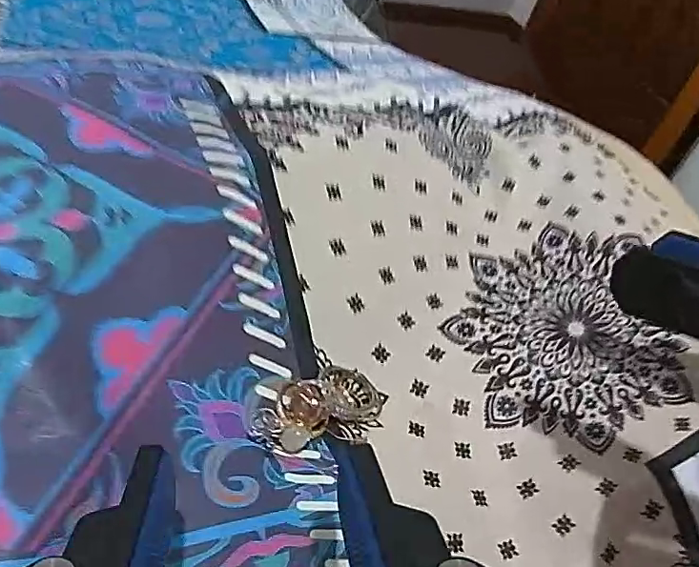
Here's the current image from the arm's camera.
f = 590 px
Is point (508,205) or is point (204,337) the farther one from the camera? Point (508,205)
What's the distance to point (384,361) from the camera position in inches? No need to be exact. ~8 in
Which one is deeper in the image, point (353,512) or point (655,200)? Point (655,200)
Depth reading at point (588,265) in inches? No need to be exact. ~9 in
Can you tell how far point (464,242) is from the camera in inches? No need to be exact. ~10 in
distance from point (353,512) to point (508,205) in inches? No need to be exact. ~8 in
